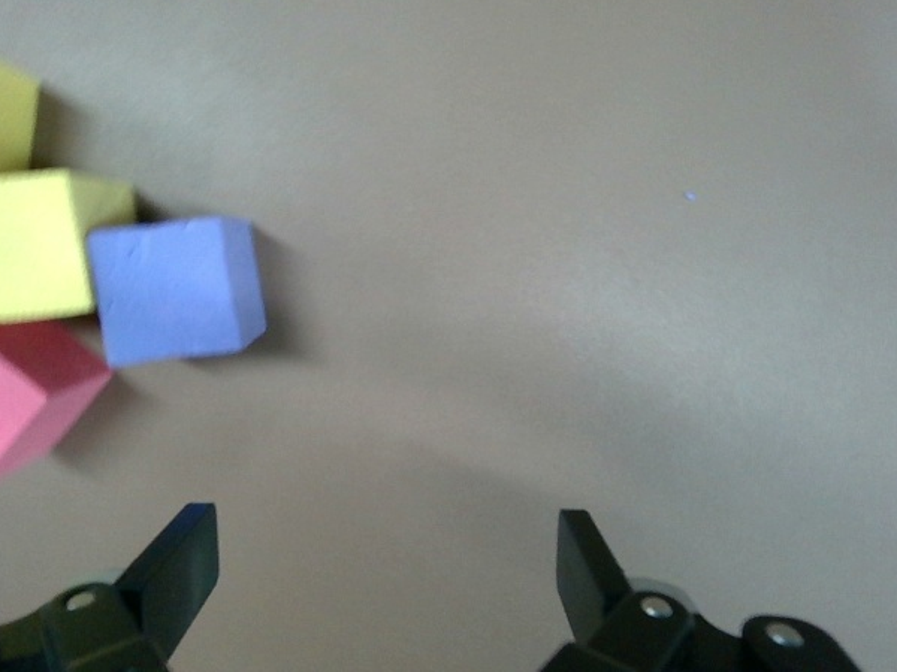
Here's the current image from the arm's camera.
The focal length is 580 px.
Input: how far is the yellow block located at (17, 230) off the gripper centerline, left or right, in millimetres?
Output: left by 163 mm
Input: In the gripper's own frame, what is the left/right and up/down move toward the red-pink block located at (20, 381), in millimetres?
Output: left by 169 mm and up by 27 mm
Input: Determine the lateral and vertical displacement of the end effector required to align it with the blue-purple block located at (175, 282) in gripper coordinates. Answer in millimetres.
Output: left by 99 mm and up by 70 mm
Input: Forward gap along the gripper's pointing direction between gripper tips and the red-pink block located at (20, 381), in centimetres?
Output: about 9.2 cm
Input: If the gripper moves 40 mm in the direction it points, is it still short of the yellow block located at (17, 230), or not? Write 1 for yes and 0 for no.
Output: 1
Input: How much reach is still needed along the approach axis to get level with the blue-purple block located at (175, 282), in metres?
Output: about 0.096 m
